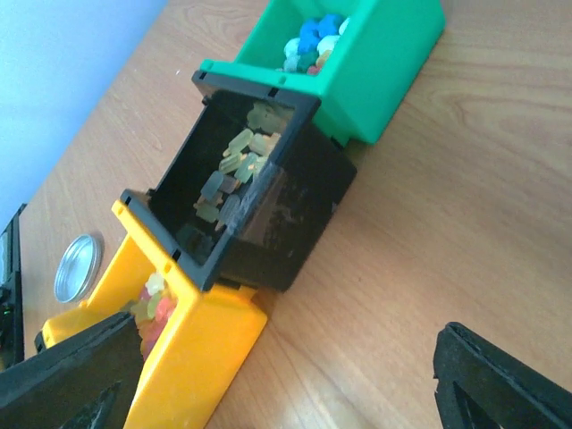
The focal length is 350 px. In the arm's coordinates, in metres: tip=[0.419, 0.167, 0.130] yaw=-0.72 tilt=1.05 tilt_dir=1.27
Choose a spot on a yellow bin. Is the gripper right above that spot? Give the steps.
Yellow bin: at (197, 358)
Going straight down, the gripper lands at: (421, 363)
Error right in the image ≈ -0.115 m
Error up in the image ≈ 0.003 m
Image right, in the arm's axes = (cos(yaw), sin(yaw)) = (cos(-0.72), sin(-0.72)) = (0.752, -0.659)
Image up, in the arm's axes = (-sin(yaw), cos(yaw)) = (0.659, 0.752)
Move = error right × image right + error up × image up = -0.115 × (0.752, -0.659) + 0.003 × (0.659, 0.752) = (-0.085, 0.078) m
New position = tip + move = (0.419, 0.167) + (-0.085, 0.078) = (0.334, 0.245) m
Length of the move = √((-0.085)² + 0.078²) = 0.115 m
Lined up (within 0.02 m)? 0.115 ≥ 0.02, so no
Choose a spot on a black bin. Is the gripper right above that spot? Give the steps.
Black bin: at (278, 242)
Going straight down, the gripper lands at: (421, 363)
Error right in the image ≈ -0.064 m
Error up in the image ≈ 0.069 m
Image right, in the arm's axes = (cos(yaw), sin(yaw)) = (cos(-0.72), sin(-0.72)) = (0.752, -0.659)
Image up, in the arm's axes = (-sin(yaw), cos(yaw)) = (0.659, 0.752)
Move = error right × image right + error up × image up = -0.064 × (0.752, -0.659) + 0.069 × (0.659, 0.752) = (-0.003, 0.094) m
New position = tip + move = (0.419, 0.167) + (-0.003, 0.094) = (0.416, 0.261) m
Length of the move = √((-0.003)² + 0.094²) = 0.094 m
Lined up (within 0.02 m)? 0.094 ≥ 0.02, so no
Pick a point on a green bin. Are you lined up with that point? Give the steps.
Green bin: at (384, 80)
Going straight down, the gripper lands at: (421, 363)
Error right in the image ≈ 0.013 m (measured parallel to the ground, though from here the point appears left of the landing spot)
Error up in the image ≈ 0.163 m
Image right, in the arm's axes = (cos(yaw), sin(yaw)) = (cos(-0.72), sin(-0.72)) = (0.752, -0.659)
Image up, in the arm's axes = (-sin(yaw), cos(yaw)) = (0.659, 0.752)
Move = error right × image right + error up × image up = 0.013 × (0.752, -0.659) + 0.163 × (0.659, 0.752) = (0.117, 0.114) m
New position = tip + move = (0.419, 0.167) + (0.117, 0.114) = (0.536, 0.281) m
Length of the move = √(0.117² + 0.114²) = 0.163 m
Lined up (within 0.02 m)? 0.163 ≥ 0.02, so no
